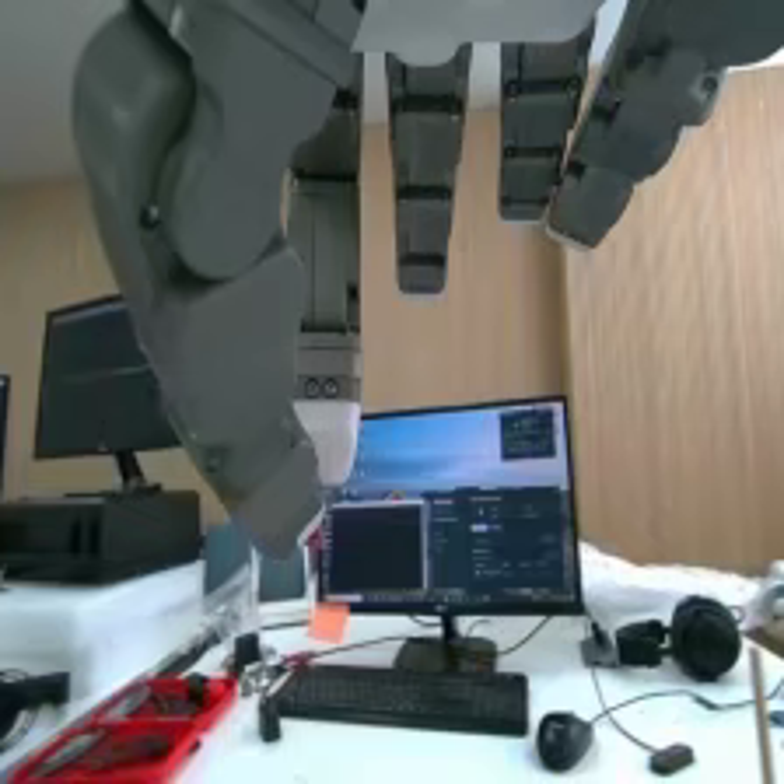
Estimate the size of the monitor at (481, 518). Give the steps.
True size ≈ 53.1 cm
Endpoints: (322, 532), (573, 511)
Size in the image = √((573 − 322)² + (532 − 511)²) = 252 px
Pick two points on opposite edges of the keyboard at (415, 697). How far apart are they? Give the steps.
True size ≈ 42.7 cm
Endpoints: (285, 687), (526, 707)
Size in the image = √((526 − 285)² + (707 − 687)²) = 242 px
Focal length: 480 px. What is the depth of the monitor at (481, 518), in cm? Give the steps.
Distance = focal length × true size ÷ size in the image = 480 × 53.1 ÷ 252 = 101.1 cm
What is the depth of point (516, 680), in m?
0.84
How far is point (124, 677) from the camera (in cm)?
99.5
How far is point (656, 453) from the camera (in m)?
2.36
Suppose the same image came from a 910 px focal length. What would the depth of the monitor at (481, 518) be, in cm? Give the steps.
Distance = focal length × true size ÷ size in the image = 910 × 53.1 ÷ 252 = 191.8 cm
